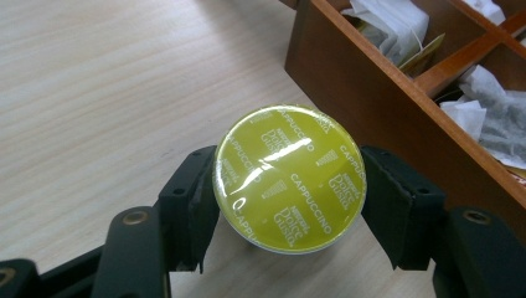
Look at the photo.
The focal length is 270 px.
true width of the yellow-green foil lid (meters) ... 0.048
